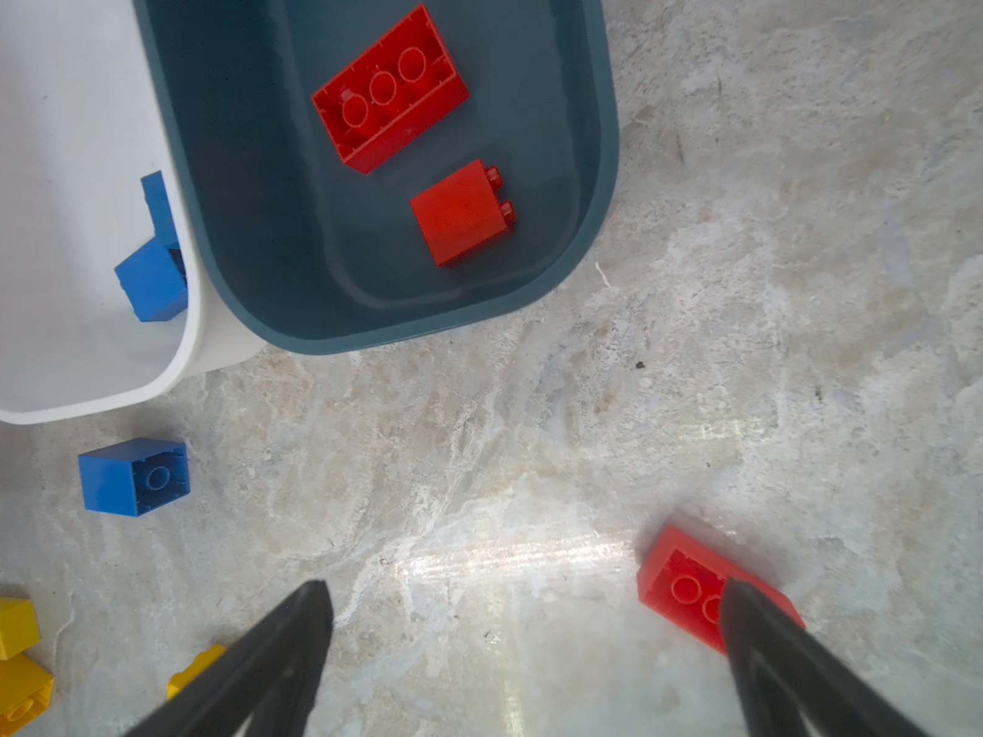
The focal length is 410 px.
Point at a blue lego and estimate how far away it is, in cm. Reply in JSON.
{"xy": [137, 471], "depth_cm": 23.7}
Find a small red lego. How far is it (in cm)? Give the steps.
Pixel: (461, 213)
Endpoints: (424, 236), (495, 193)
Apparent size = sqrt((495 - 424)^2 + (236 - 193)^2) = 83 px
True size ≈ 3.8 cm
Depth = focal length * true size / apparent size = 410 * 3.8 / 83 = 18.8 cm
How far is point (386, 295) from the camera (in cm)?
21.5
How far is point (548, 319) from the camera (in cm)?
20.6
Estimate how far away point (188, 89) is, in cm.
16.4
